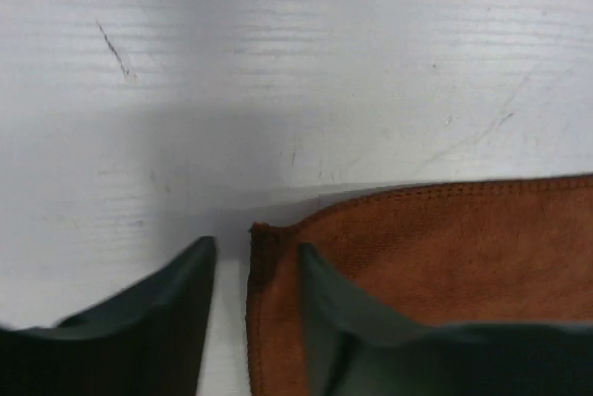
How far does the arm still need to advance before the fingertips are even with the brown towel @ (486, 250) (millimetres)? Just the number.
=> 16
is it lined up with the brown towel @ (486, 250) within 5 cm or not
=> no
